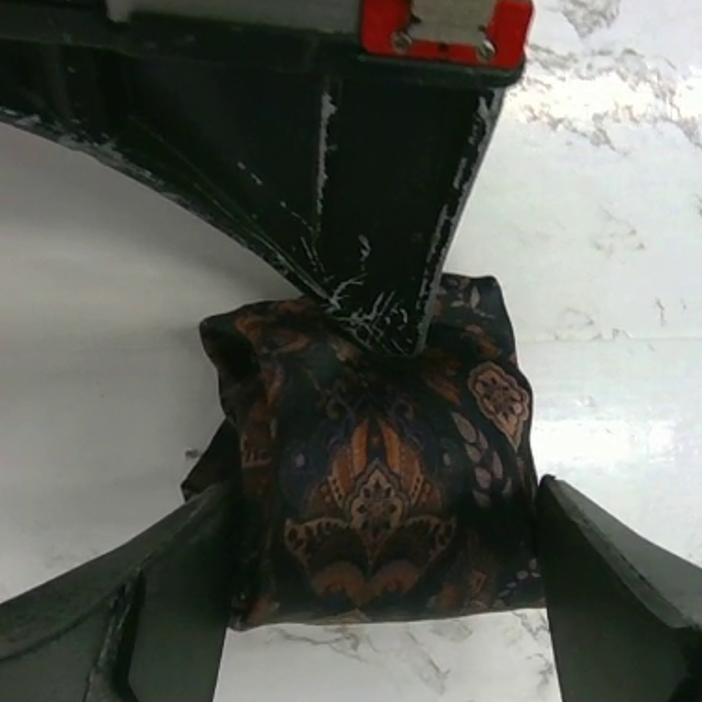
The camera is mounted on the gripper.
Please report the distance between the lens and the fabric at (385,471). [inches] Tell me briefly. The camera sees the fabric at (385,471) at a depth of 5.4in.
